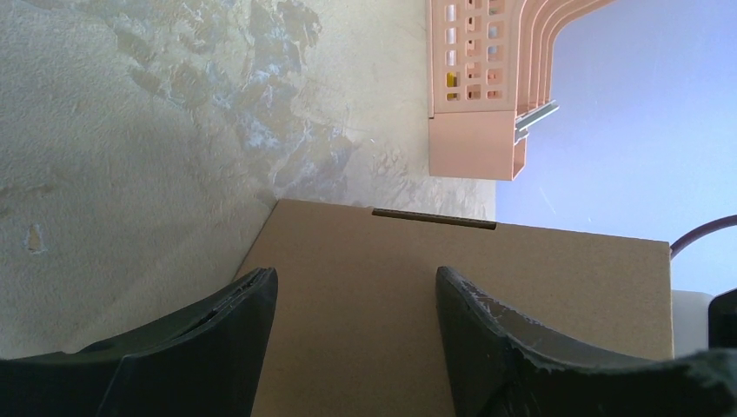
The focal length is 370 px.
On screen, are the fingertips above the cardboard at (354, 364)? Yes
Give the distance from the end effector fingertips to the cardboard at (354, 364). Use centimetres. 3.4 centimetres
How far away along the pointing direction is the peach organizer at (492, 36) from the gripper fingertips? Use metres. 0.276 metres
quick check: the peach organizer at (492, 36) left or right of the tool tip Right
